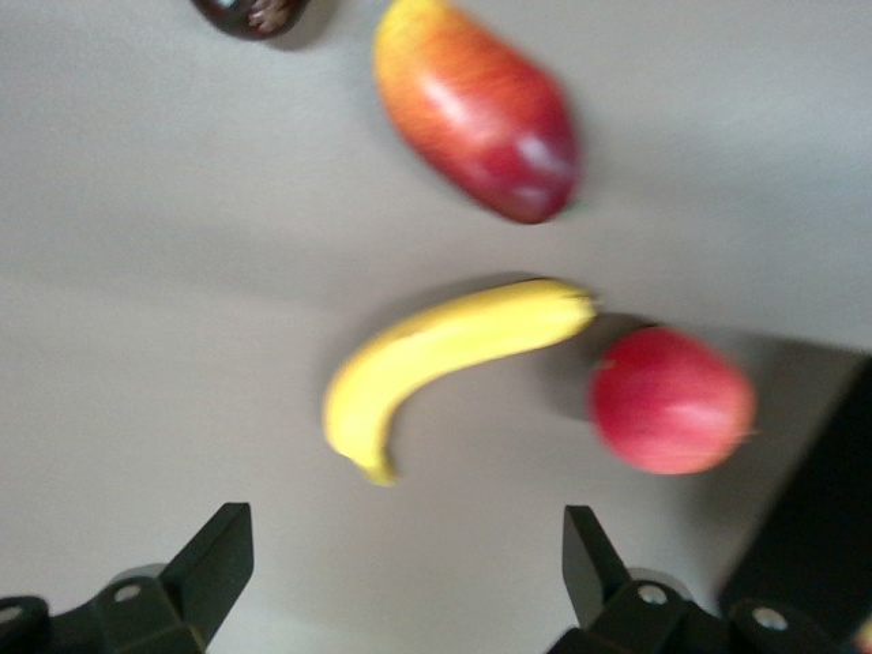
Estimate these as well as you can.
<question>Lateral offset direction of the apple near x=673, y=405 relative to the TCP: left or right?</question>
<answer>right</answer>
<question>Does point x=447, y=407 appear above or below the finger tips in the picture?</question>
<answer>Above</answer>
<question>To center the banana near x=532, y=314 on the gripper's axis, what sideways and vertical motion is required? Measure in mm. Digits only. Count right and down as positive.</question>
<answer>(59, -62)</answer>
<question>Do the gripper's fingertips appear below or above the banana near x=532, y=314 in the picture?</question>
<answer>Below</answer>
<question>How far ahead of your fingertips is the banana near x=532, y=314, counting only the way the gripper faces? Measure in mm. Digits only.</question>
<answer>126</answer>
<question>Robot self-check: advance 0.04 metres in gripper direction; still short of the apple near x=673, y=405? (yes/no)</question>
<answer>Yes</answer>
